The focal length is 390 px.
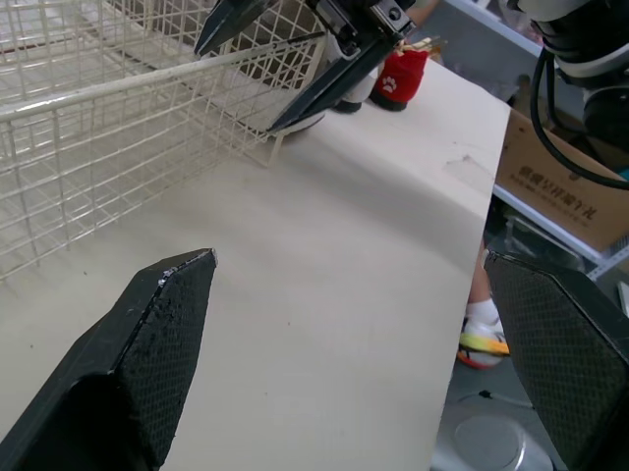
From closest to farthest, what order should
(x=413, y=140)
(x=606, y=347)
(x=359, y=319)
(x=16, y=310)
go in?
(x=606, y=347)
(x=16, y=310)
(x=359, y=319)
(x=413, y=140)

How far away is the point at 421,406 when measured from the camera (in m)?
0.220

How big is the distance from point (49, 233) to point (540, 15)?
1.031 feet

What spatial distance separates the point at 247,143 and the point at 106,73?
121 mm

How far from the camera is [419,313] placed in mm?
265

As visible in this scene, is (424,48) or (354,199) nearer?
(354,199)

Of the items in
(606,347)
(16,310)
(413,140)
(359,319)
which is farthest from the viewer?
(413,140)

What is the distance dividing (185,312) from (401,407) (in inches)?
6.87

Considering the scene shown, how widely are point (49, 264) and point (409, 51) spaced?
0.396 meters

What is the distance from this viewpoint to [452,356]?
0.827 ft

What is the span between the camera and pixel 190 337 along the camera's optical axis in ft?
0.264

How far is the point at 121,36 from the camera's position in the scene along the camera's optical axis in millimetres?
303

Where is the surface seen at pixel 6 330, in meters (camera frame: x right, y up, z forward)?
(-0.138, -0.042, 0.168)

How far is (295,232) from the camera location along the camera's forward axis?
27.1cm

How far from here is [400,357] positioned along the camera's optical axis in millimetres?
236

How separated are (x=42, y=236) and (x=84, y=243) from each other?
2.2cm

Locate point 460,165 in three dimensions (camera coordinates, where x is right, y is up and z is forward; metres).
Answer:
(0.162, 0.080, 0.437)

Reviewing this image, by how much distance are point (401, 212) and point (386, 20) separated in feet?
0.572

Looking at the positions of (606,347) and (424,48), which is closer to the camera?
(606,347)

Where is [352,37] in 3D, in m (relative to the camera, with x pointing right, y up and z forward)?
(0.017, 0.099, 0.191)

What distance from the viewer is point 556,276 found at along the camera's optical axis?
0.074 meters

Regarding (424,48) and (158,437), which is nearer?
(158,437)

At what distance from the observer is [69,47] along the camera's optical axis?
0.300m
